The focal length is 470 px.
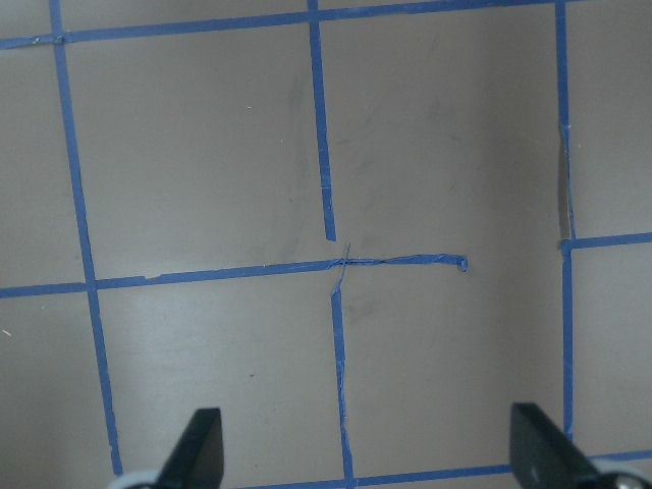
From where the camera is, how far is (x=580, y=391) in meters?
0.499

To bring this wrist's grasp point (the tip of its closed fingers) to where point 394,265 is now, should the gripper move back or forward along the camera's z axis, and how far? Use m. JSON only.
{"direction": "forward", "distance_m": 0.317}

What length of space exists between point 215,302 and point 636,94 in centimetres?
46.2

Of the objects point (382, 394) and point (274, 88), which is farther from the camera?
point (382, 394)

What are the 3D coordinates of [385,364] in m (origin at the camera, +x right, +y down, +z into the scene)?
(0.060, 0.123, 0.492)

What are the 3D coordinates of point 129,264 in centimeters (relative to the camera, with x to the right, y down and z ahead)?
(-19.8, 1.8, 47.3)

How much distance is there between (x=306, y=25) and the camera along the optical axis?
44.5cm

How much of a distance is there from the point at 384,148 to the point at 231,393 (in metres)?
0.296

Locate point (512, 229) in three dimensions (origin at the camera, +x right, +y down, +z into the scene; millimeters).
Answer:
(186, -17, 474)

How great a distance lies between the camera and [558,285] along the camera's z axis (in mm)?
483

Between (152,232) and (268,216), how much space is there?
0.116 metres

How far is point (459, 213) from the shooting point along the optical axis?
1.547ft

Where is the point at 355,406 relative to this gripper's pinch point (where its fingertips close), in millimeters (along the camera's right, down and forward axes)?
(17, 112, 337)

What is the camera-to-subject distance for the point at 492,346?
0.491 meters

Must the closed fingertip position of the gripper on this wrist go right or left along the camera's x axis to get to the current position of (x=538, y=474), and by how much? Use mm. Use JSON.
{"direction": "right", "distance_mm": 44}

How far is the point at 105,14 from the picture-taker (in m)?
0.440

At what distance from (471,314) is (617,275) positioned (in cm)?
15.5

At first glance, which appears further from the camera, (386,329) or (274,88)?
(386,329)

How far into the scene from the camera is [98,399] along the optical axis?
49.2cm

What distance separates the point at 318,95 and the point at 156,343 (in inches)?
11.73

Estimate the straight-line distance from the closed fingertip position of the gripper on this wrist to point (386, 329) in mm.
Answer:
331

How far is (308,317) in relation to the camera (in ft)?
1.587

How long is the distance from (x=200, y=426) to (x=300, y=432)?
0.397 m

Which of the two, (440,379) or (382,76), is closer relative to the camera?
(382,76)

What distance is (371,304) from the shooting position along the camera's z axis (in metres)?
0.483
